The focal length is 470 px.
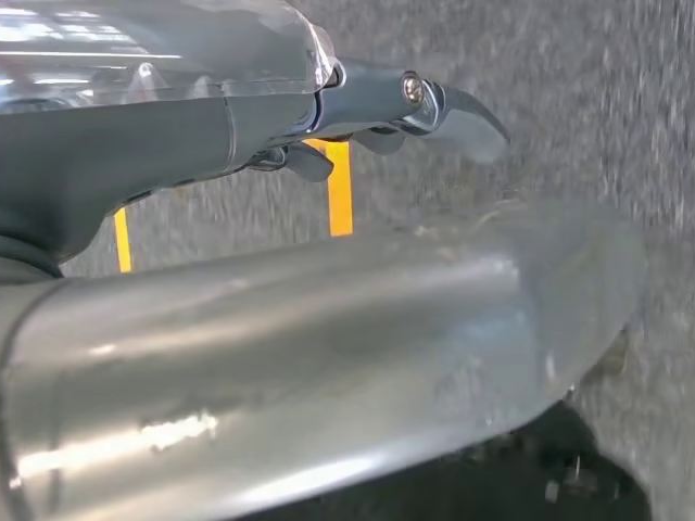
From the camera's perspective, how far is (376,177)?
611 millimetres

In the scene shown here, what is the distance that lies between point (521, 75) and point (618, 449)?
43.4cm

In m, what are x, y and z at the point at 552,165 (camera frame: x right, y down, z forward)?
(0.223, -0.103, 0.496)

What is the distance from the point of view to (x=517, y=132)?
0.509m

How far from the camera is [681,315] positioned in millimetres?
456

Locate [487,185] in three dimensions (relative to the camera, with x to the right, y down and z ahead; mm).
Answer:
(163, -88, 538)

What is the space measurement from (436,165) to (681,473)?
1.443 feet

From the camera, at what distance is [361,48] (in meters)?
0.588

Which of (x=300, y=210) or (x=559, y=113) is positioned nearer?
(x=559, y=113)

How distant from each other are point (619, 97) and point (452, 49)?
188 mm

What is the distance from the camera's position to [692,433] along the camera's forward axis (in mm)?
469

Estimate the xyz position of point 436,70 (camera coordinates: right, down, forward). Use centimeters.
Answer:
(10.4, -22.2, 54.3)

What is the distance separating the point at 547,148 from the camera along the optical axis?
1.625 feet

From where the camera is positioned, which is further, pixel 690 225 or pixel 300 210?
pixel 300 210

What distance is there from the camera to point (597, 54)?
45.4 cm

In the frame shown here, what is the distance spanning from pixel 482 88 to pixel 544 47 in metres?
0.075

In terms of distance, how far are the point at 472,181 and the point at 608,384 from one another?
277 mm

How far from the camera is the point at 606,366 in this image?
50.5 centimetres

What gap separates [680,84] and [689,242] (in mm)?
153

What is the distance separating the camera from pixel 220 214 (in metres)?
0.768
